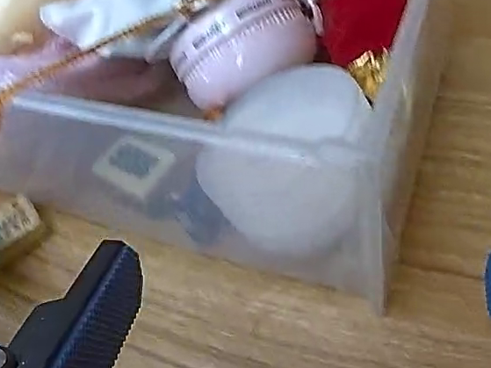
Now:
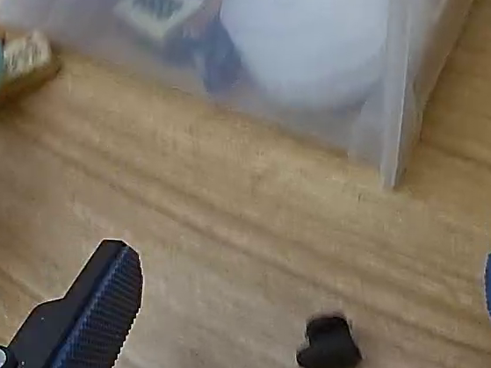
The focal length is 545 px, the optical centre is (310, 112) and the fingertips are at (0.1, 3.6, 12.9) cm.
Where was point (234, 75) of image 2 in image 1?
[218, 226]
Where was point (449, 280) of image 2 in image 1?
out of view
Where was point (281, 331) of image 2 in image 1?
out of view
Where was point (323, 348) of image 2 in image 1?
out of view
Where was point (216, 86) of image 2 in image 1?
[202, 238]
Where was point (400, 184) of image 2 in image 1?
[388, 308]
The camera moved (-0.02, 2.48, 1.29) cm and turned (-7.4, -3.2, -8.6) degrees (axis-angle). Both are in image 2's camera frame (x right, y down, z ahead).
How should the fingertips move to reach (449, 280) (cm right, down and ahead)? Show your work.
In image 1: out of view, so can't triangulate
Depth ≈ 14.6 cm
Right of the camera ≈ 4.0 cm
Down from the camera ≈ 4.8 cm
Offset = (right, down, depth) − fingertips = (4.0, 4.8, 14.6) − (0.1, 3.6, 12.9) = (3.9, 1.2, 1.7) cm
Between the fingers? maybe
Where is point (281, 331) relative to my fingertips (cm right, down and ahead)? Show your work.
In image 1: out of view, so can't triangulate
Depth ≈ 13.8 cm
Right of the camera ≈ -0.8 cm
Down from the camera ≈ 5.9 cm
Offset = (right, down, depth) − fingertips = (-0.8, 5.9, 13.8) − (0.1, 3.6, 12.9) = (-0.9, 2.3, 0.9) cm
Between the fingers? no
